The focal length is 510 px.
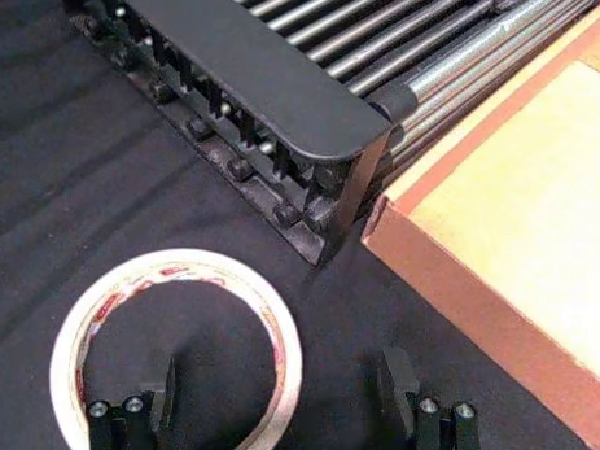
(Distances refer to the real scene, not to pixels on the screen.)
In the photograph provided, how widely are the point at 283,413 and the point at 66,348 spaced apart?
8.4 cm

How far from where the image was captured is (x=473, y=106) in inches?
9.47

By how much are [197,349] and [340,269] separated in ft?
0.23

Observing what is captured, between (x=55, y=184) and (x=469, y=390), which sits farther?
(x=55, y=184)

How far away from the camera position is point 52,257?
0.21 metres

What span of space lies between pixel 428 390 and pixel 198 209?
12.4cm

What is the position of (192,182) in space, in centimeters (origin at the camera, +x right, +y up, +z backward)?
(-5.2, 2.1, -24.3)

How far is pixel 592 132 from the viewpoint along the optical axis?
285 millimetres

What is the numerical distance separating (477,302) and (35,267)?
0.18m

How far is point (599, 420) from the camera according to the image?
189 millimetres

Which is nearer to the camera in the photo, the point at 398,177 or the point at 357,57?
the point at 398,177

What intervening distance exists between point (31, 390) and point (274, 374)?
0.300ft

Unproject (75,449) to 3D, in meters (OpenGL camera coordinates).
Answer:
(-0.076, -0.076, -0.169)

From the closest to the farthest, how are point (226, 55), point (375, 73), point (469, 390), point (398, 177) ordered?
1. point (226, 55)
2. point (469, 390)
3. point (398, 177)
4. point (375, 73)

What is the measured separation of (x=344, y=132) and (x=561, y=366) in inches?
4.51

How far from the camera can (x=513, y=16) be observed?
0.21 metres

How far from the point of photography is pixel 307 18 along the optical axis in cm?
30.4

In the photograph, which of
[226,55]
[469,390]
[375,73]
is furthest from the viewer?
[375,73]

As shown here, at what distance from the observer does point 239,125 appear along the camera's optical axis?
0.24 m

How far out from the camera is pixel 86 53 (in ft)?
0.93

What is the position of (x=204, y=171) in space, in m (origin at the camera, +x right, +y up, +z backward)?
(-0.047, 0.026, -0.247)

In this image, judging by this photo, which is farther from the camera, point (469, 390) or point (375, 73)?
point (375, 73)

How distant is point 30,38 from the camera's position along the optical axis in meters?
0.28
